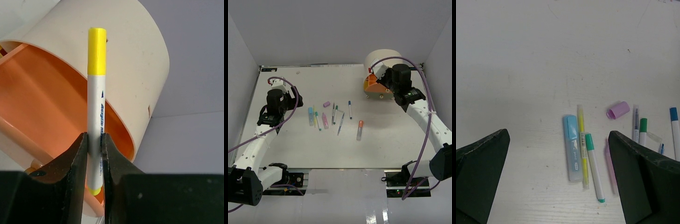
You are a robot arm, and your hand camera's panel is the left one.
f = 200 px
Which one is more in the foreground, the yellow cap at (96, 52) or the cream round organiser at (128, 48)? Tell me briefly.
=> The yellow cap is nearer.
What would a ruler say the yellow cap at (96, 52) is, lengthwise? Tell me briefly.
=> 2.9 cm or so.
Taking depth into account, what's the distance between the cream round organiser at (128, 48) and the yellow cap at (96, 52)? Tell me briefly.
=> I'd say 10.8 cm.
